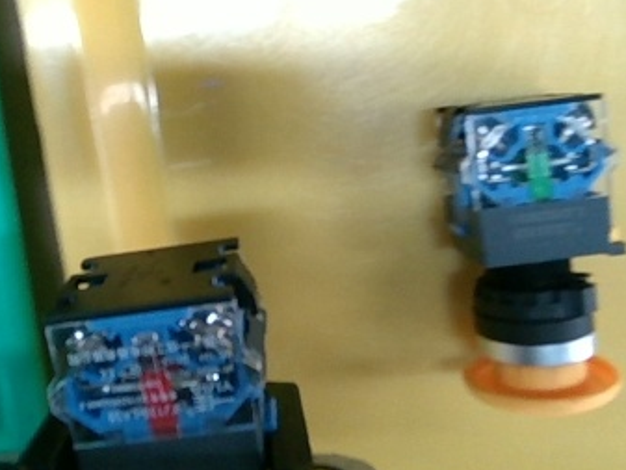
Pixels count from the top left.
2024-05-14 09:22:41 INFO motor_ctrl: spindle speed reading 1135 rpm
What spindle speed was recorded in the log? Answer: 1135 rpm
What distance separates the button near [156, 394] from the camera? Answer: 12.5cm.
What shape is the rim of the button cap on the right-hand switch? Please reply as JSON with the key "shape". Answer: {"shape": "round"}
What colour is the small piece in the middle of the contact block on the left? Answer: The small piece in the middle is red.
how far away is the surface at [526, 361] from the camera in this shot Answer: 19.0cm.
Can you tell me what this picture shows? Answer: It shows two electrical push-button switch assemblies with blue contact blocks under clear covers, against a shiny yellowish surface.
